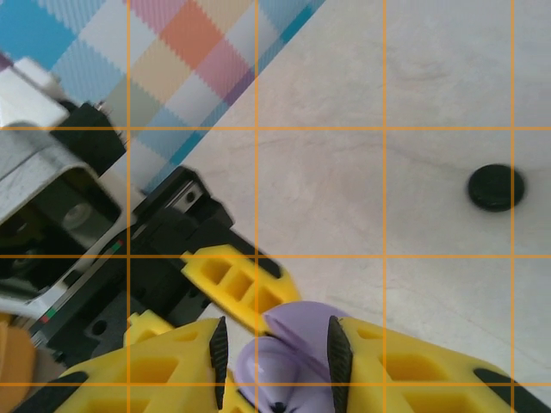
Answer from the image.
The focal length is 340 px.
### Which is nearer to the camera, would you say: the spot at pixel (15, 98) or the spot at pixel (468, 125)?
the spot at pixel (15, 98)

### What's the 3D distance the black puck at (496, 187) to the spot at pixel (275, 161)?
29.9 centimetres

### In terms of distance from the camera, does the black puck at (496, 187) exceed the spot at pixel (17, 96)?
yes

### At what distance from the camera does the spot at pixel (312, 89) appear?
54.8 centimetres

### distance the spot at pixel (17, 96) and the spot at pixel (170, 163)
64.3 centimetres

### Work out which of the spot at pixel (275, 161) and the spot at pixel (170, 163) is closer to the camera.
the spot at pixel (275, 161)

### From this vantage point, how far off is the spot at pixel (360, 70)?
50.7 centimetres

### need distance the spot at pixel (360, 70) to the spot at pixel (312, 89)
8.1 centimetres

